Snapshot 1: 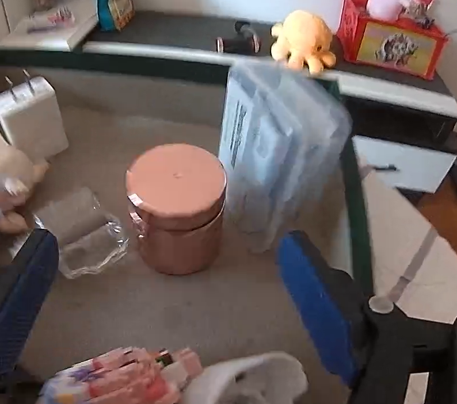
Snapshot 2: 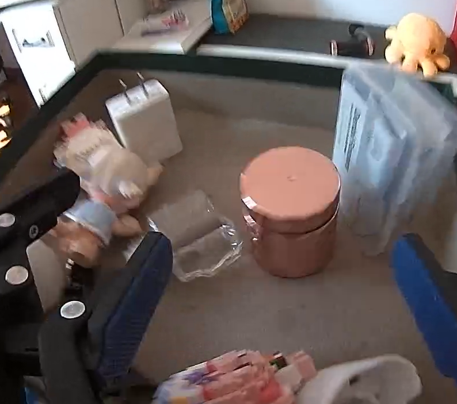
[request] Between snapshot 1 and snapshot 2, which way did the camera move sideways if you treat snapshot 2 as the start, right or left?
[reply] Right
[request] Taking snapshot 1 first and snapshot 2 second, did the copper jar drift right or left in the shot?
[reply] Right
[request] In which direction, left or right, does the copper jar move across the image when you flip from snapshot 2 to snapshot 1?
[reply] Left
